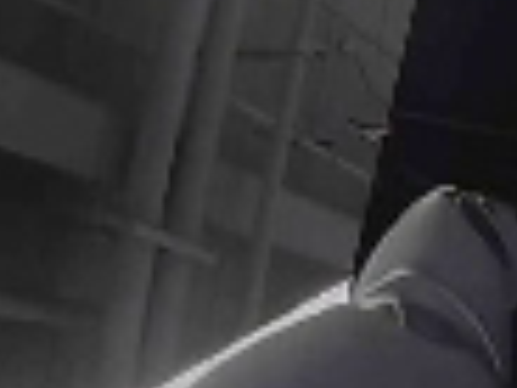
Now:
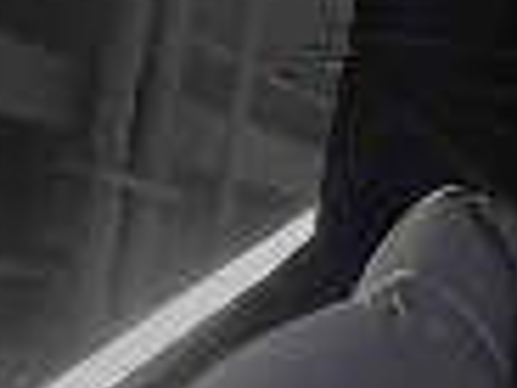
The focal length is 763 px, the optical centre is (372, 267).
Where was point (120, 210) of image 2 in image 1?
[152, 266]
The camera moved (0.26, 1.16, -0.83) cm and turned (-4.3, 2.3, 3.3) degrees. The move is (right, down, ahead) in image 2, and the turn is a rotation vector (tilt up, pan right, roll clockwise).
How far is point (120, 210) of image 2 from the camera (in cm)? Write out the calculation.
Match in image 1: (152, 266)
Lens distortion: too large to triangulate
Depth ≈ 242.9 cm
